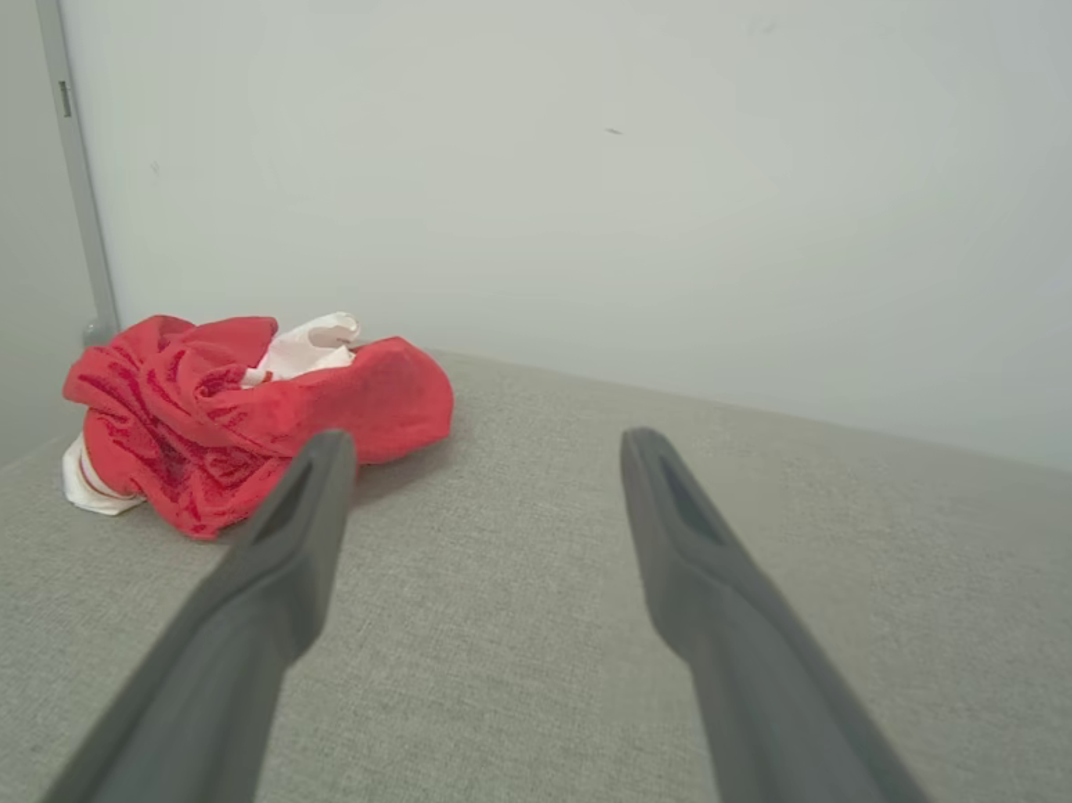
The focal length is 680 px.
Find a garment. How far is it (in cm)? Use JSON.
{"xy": [209, 398], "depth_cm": 29.6}
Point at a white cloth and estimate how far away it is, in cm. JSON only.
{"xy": [308, 349], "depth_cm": 37.6}
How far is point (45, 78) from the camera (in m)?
0.710
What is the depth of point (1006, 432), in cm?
62.5
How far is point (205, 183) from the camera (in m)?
0.758
